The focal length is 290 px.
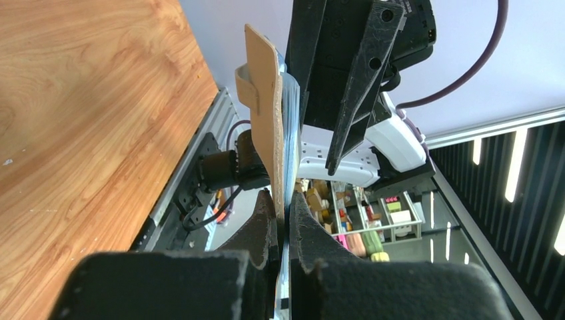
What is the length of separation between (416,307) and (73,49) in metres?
0.381

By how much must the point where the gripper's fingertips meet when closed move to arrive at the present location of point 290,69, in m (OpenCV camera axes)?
(0.004, -0.081, 0.047)

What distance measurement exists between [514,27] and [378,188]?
49.8cm

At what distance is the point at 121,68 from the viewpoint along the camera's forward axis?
0.363 meters

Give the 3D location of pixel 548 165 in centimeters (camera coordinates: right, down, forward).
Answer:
(257.6, 2.7, 280.9)

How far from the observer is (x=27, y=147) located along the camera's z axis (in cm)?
23.1

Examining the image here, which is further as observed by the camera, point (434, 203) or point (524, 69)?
point (434, 203)

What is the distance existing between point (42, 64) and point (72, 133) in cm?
6.6

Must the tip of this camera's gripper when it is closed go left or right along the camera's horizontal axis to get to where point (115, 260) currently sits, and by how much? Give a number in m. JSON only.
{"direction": "left", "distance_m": 0.019}

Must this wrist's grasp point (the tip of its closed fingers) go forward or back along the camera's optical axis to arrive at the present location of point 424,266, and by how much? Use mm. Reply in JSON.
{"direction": "back", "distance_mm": 116}

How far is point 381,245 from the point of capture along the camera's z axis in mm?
4133

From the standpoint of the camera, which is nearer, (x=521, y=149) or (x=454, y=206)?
(x=521, y=149)

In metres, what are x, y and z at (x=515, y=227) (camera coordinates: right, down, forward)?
(2.775, 0.781, 3.469)

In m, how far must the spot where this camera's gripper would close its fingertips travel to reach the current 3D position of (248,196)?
0.563

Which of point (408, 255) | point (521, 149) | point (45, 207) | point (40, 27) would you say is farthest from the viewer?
point (408, 255)

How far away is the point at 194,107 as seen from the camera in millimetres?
543

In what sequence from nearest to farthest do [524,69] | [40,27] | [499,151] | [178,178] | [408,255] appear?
[40,27] → [178,178] → [524,69] → [499,151] → [408,255]

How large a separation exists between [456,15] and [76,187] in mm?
751

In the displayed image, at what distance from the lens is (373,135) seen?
41.3cm

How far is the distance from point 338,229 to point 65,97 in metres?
4.371

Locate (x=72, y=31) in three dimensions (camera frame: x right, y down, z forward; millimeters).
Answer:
(-227, -139, 301)

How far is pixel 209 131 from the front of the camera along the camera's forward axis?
0.582 metres

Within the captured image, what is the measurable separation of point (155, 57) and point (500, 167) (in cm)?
417.1

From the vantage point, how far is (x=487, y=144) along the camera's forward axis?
11.952 feet

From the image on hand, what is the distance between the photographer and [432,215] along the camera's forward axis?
4.366 meters

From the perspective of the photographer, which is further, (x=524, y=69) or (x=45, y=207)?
(x=524, y=69)

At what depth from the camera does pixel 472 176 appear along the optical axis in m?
4.063
